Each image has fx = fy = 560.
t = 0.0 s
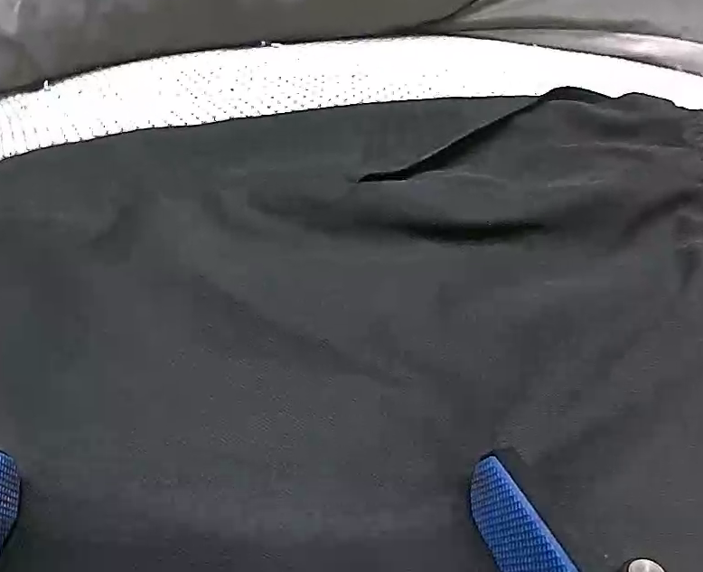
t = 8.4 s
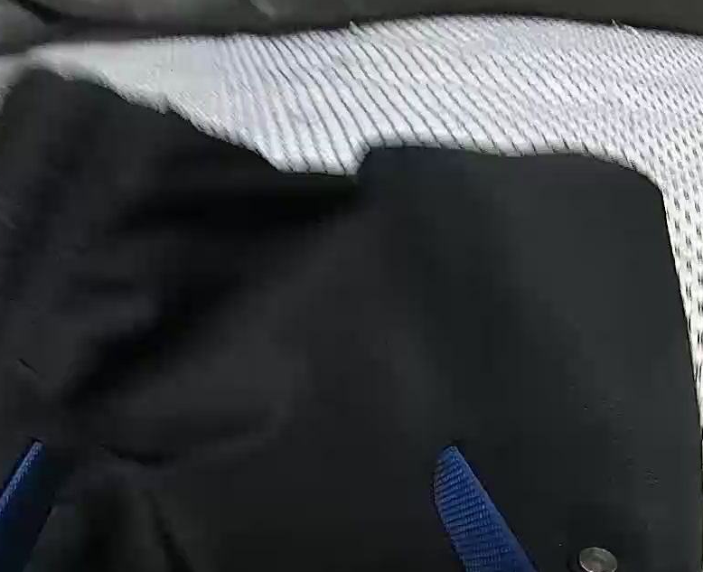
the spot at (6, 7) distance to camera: 588 millimetres
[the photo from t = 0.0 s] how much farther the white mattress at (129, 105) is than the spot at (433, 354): 237 millimetres
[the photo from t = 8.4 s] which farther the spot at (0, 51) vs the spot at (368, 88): the spot at (0, 51)
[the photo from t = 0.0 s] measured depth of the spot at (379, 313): 174 millimetres
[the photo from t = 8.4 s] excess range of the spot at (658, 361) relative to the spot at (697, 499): 30 millimetres
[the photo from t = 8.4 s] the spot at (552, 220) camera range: 195 millimetres
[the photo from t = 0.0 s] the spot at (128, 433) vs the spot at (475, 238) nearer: the spot at (128, 433)
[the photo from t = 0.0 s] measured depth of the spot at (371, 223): 205 millimetres
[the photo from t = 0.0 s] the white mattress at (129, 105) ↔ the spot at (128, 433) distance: 337 millimetres
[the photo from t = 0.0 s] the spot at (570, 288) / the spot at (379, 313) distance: 64 millimetres
